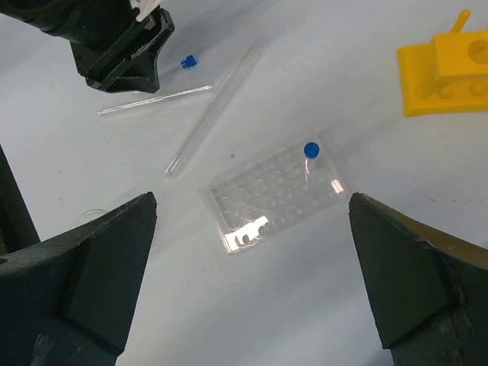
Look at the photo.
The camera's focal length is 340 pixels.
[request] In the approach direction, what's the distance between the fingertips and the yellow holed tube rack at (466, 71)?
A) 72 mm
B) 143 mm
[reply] B
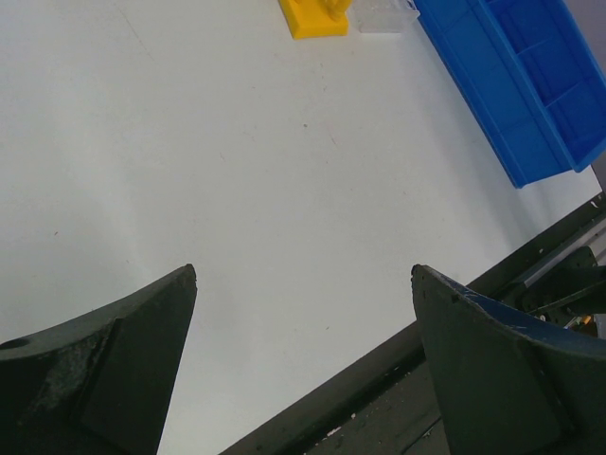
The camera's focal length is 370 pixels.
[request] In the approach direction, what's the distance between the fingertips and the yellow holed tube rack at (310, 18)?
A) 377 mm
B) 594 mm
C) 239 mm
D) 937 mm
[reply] A
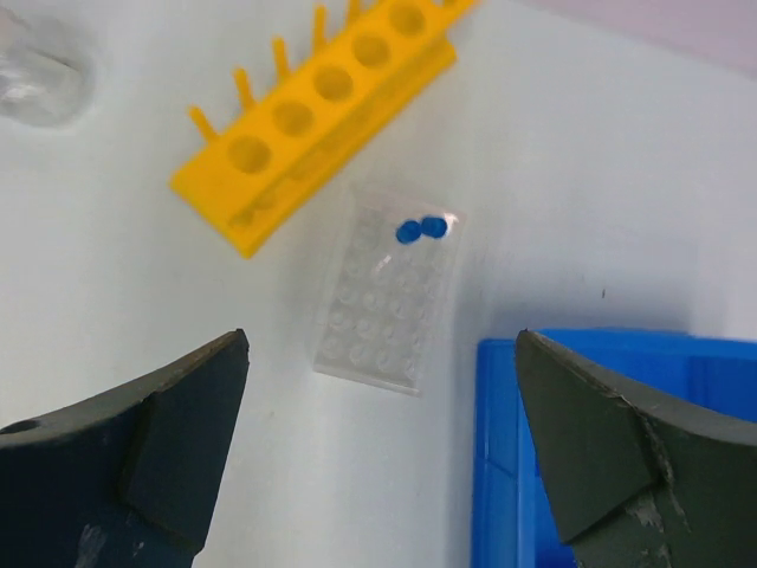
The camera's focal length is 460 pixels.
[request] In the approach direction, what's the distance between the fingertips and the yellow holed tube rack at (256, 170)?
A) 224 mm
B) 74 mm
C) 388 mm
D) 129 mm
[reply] D
